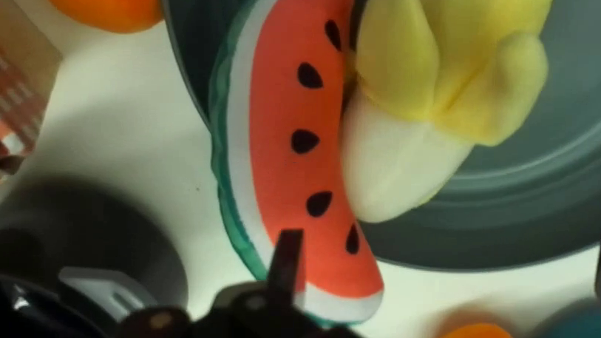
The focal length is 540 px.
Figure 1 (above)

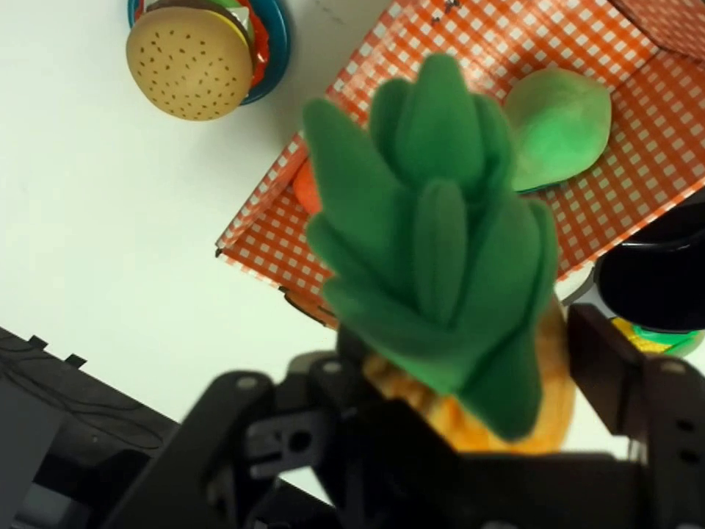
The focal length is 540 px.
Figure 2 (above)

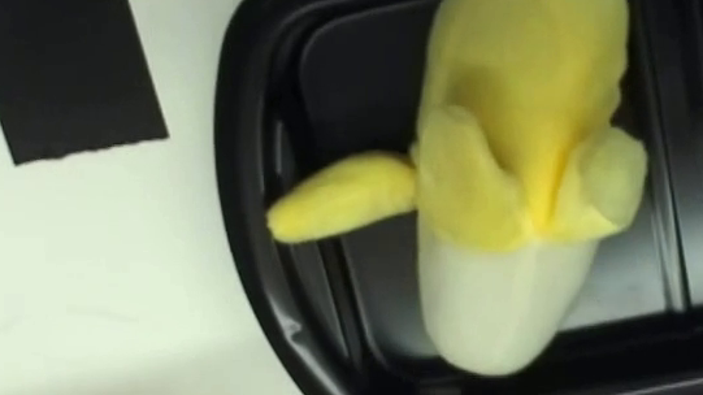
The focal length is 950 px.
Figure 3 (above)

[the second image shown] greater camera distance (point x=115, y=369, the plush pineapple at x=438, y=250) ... Point x=115, y=369
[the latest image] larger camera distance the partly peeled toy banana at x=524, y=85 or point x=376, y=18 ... Point x=376, y=18
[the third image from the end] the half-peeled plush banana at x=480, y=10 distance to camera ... 175mm
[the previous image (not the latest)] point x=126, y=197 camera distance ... 444mm
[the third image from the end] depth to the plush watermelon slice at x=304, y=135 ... 177mm
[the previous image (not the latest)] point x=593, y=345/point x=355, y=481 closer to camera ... Point x=355, y=481
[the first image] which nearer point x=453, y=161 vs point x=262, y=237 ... Point x=262, y=237
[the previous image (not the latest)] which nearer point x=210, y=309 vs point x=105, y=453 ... Point x=210, y=309
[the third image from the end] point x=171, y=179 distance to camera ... 275mm
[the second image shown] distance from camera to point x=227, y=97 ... 310mm
